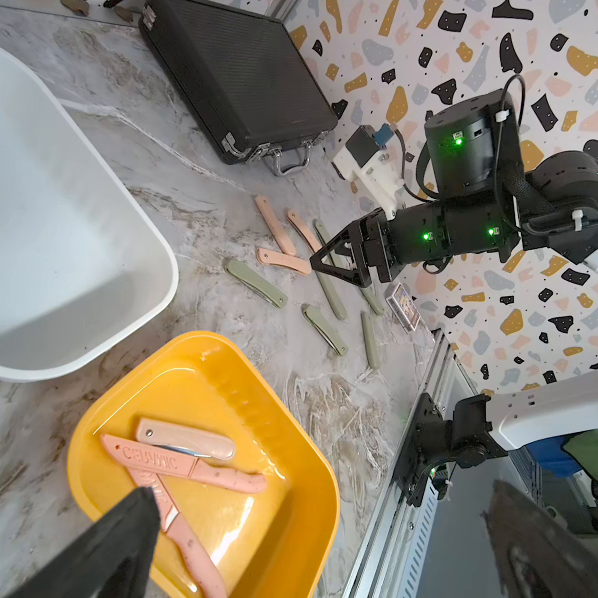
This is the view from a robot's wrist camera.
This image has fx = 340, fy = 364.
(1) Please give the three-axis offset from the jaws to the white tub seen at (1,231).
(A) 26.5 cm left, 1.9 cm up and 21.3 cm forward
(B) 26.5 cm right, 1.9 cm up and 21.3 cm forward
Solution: A
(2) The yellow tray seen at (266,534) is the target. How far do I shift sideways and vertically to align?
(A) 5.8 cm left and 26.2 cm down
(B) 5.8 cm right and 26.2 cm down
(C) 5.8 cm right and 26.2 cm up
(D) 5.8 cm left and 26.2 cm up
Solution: A
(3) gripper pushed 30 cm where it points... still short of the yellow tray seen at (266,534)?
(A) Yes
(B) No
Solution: B
